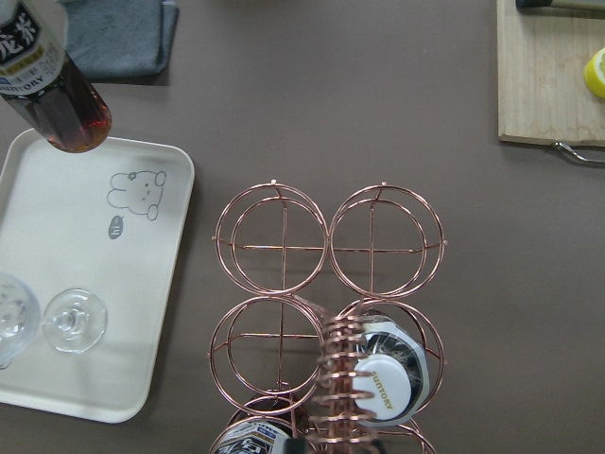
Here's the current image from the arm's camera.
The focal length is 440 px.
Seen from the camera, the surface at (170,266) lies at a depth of 484mm.
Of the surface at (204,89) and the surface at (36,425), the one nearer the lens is the surface at (36,425).
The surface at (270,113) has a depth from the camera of 530mm.
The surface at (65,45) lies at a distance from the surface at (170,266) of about 310mm.
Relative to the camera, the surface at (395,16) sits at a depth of 556mm.
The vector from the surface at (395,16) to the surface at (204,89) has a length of 257mm.
